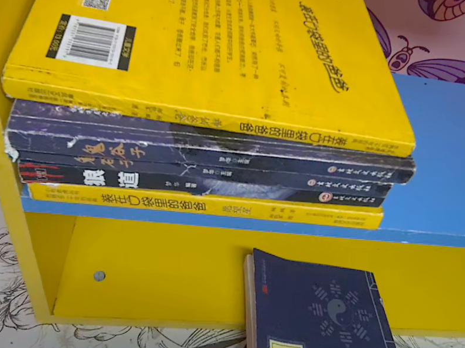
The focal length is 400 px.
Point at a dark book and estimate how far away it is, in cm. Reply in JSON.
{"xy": [43, 128], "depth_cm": 17.8}
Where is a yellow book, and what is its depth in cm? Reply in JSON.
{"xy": [161, 35], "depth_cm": 21.4}
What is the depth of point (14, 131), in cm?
17.6
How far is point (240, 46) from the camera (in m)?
0.224
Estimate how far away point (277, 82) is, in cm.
21.5
